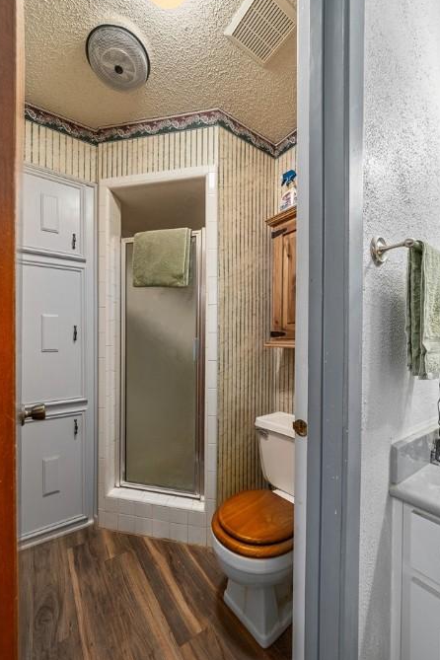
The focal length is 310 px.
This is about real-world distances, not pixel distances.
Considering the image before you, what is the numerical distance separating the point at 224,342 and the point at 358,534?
119 centimetres

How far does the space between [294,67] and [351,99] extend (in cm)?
109

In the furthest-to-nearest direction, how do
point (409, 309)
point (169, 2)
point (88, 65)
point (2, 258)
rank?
point (88, 65)
point (169, 2)
point (409, 309)
point (2, 258)

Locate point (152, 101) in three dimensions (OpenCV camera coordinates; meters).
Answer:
(-0.37, -1.24, 1.75)

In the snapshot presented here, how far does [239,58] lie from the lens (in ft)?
4.95

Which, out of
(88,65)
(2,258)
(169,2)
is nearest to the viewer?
(2,258)

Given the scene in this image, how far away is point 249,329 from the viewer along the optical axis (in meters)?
1.93

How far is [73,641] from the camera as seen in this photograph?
111 cm

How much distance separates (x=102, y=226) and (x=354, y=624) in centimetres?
212

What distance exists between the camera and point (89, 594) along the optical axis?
1340mm

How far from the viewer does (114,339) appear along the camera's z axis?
6.51ft

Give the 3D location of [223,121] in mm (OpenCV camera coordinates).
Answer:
(15, -1173, 1841)

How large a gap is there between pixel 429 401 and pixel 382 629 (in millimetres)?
718

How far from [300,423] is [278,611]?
102 centimetres

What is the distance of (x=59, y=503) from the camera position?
5.77ft

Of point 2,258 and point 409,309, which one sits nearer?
point 2,258

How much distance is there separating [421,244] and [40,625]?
1.94 meters

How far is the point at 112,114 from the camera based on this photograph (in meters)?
1.85

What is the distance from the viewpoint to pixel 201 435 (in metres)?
1.95

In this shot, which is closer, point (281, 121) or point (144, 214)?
point (281, 121)

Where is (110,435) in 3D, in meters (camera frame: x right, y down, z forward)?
(-0.69, 0.67, 1.90)

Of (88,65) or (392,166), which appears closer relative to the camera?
(392,166)

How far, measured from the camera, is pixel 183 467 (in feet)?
6.54
